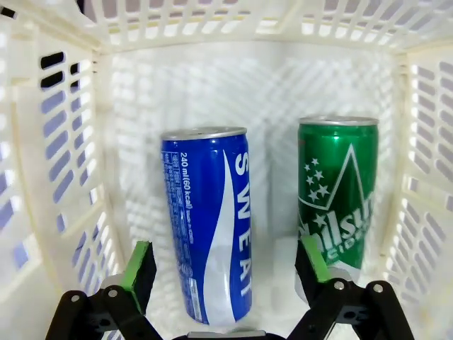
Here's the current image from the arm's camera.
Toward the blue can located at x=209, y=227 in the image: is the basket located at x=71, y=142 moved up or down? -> Down.
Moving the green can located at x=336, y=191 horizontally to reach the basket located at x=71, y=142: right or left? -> Left.
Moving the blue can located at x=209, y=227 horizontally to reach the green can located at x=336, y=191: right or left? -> Right.
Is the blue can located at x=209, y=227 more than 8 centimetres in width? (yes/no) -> No.
